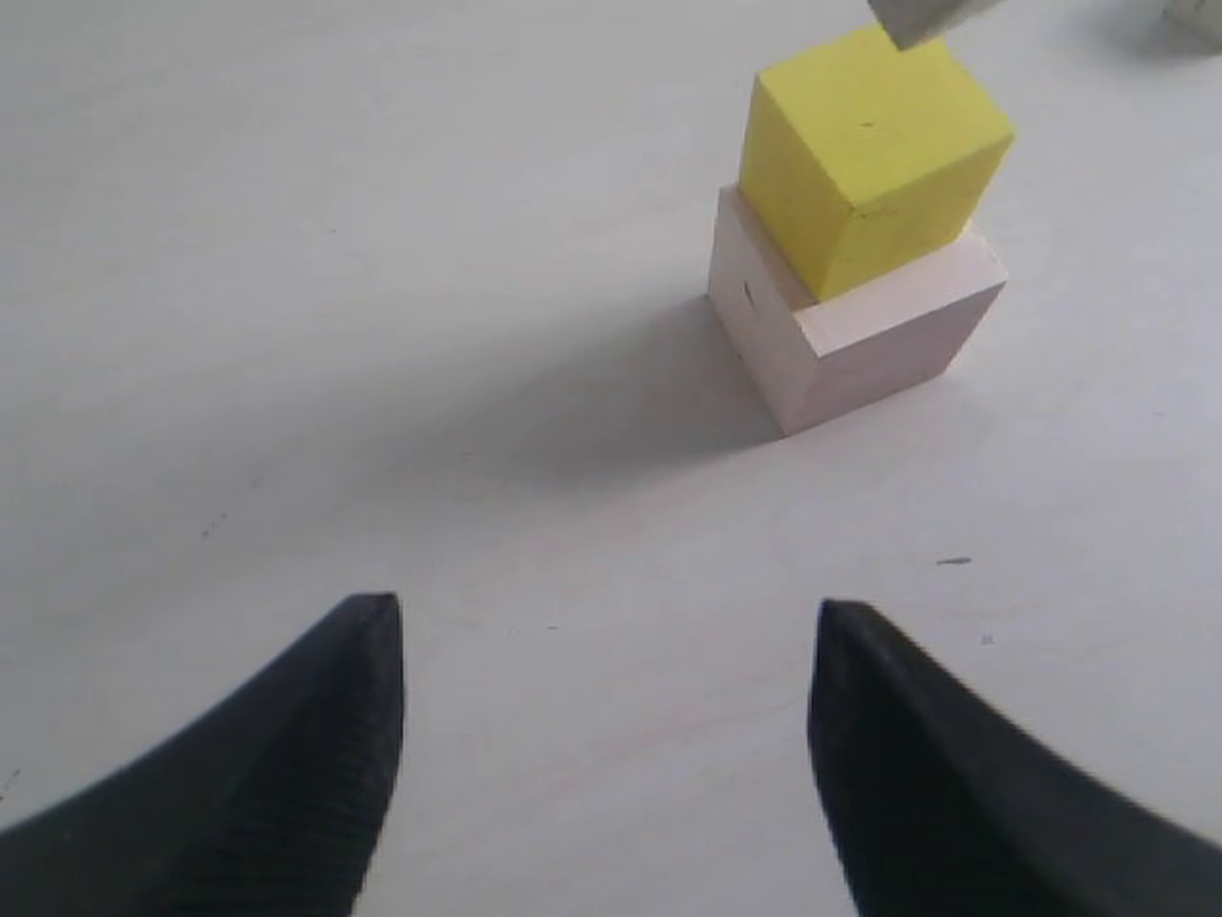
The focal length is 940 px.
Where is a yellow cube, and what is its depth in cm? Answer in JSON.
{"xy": [875, 144], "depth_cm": 29.3}
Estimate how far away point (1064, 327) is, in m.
0.421
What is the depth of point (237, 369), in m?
0.423
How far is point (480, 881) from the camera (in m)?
0.337
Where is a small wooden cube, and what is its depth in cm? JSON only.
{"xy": [821, 362], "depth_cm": 33.8}
